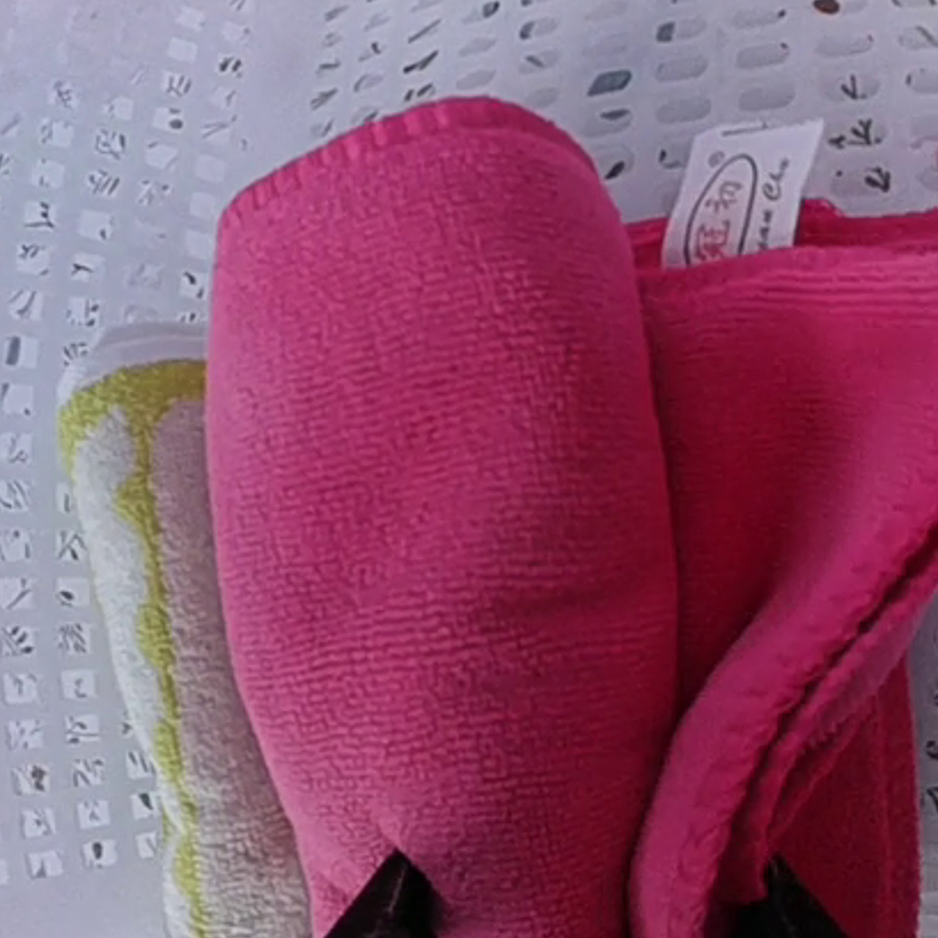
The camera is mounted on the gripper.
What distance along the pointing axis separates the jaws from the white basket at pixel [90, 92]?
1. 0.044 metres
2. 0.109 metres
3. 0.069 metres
2
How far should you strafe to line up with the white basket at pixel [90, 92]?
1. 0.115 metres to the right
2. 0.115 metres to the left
2
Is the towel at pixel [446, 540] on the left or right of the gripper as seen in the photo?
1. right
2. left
2
